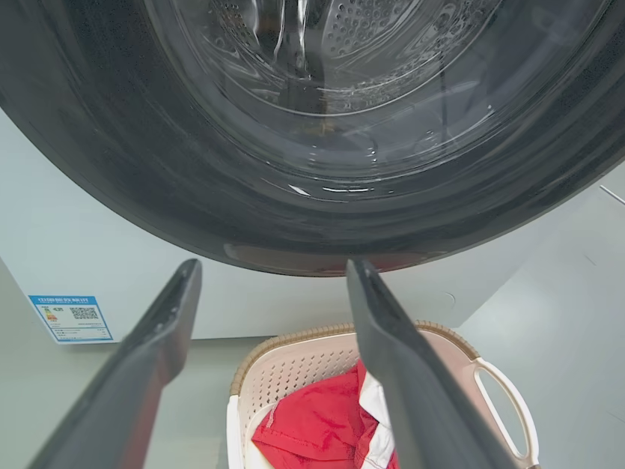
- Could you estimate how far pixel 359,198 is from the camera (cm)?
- Maybe 34 cm.
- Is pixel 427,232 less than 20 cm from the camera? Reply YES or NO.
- NO
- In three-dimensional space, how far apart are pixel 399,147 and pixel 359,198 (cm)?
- ~6 cm
